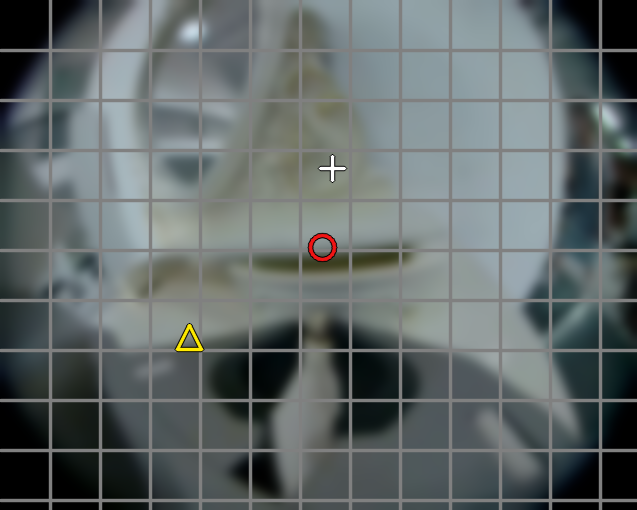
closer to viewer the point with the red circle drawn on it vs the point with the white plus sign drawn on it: The point with the red circle drawn on it.
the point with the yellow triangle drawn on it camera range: 0.147 meters.
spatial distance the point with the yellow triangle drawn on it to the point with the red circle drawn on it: 0.215 meters.
